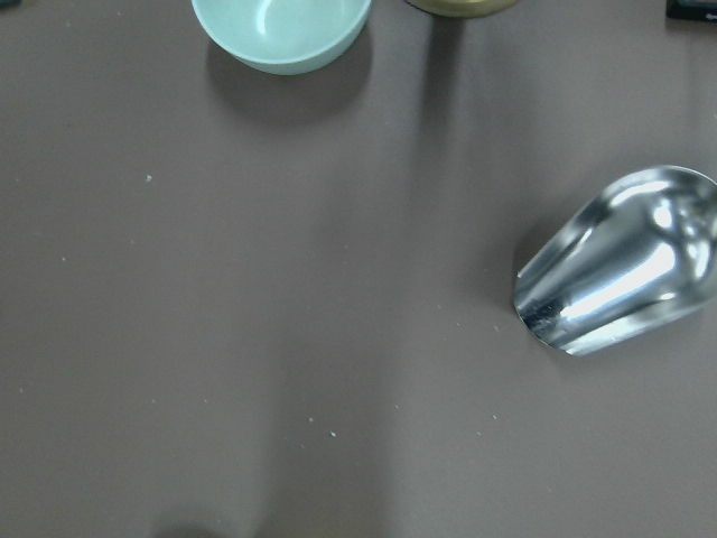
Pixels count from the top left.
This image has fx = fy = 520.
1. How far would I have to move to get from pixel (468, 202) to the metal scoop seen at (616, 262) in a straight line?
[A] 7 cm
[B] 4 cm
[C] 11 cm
C
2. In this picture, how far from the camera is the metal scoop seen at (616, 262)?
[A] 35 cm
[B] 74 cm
A
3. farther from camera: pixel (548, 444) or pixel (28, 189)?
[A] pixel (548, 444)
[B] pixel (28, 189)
B
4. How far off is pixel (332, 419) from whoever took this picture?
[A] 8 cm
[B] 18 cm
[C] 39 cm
C
